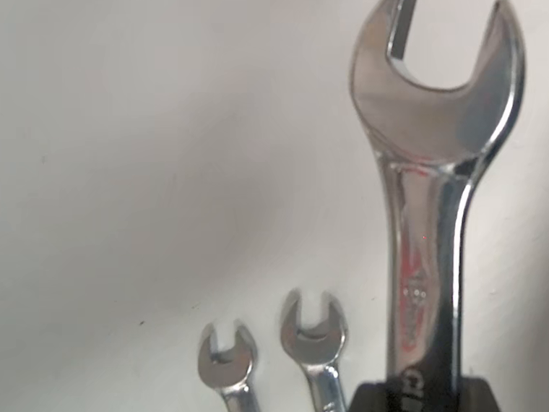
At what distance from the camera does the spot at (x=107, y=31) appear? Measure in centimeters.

25.7 centimeters

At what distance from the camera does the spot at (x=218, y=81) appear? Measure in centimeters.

23.5 centimeters

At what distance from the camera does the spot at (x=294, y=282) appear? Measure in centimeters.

21.8 centimeters

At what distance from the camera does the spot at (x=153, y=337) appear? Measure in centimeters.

24.0 centimeters

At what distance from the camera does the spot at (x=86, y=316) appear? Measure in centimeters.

25.3 centimeters

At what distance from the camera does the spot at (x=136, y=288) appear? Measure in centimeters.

24.5 centimeters

